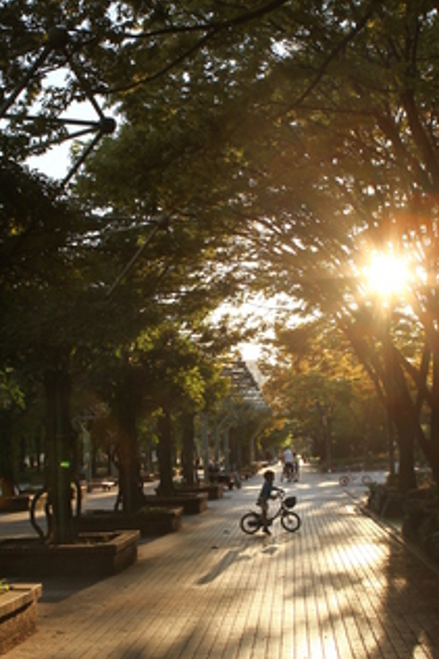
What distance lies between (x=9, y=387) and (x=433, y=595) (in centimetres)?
1877

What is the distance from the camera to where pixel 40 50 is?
8.69 metres

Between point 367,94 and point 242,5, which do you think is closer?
point 242,5

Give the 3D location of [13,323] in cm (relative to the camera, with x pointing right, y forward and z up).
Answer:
(-316, 1598, 9)

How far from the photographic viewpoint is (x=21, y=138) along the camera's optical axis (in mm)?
8784

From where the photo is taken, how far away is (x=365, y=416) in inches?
3119

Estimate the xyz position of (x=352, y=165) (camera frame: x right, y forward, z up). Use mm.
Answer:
(1978, 15859, 2437)

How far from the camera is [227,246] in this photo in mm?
21542

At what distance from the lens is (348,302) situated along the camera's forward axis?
23.7 meters

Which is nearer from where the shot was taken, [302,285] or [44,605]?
[44,605]

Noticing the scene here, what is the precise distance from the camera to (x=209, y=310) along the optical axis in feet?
77.4

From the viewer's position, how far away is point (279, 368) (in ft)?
138

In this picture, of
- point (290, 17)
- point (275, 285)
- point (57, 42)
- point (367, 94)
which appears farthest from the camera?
point (275, 285)

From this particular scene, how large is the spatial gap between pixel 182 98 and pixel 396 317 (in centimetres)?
1742

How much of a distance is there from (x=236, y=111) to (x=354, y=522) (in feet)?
55.5

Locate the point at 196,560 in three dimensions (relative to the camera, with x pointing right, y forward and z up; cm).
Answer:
(-40, 1789, -399)

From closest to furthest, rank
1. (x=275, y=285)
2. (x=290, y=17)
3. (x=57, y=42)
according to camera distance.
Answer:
1. (x=57, y=42)
2. (x=290, y=17)
3. (x=275, y=285)

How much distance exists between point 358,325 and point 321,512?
8563mm

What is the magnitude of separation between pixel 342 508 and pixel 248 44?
75.5 ft

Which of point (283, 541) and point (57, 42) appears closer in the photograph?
point (57, 42)

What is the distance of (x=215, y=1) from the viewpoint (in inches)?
393

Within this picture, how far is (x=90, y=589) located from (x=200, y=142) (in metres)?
6.23

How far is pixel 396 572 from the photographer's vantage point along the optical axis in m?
15.3
